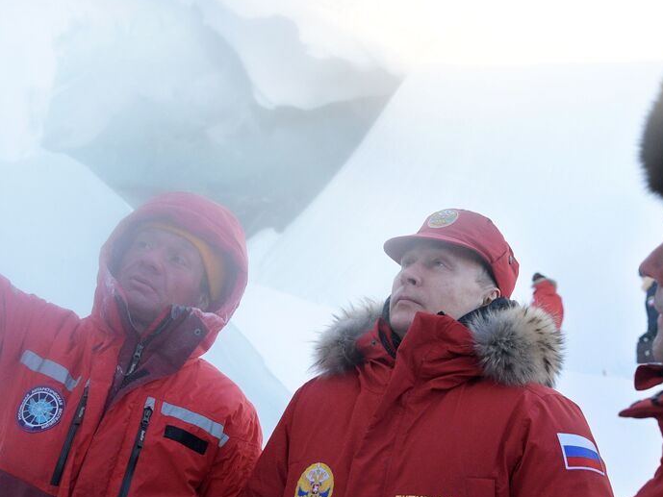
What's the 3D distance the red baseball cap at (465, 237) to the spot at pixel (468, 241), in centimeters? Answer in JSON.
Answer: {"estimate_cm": 0.8}
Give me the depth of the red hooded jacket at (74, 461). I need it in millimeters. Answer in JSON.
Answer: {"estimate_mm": 1550}
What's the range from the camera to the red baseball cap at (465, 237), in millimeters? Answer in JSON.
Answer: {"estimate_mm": 1662}
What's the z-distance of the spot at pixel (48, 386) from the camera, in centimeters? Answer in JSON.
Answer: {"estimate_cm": 160.2}
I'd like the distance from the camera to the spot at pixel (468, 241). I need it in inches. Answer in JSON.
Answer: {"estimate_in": 65.4}
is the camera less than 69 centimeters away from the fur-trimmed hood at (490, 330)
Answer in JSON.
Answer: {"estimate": false}
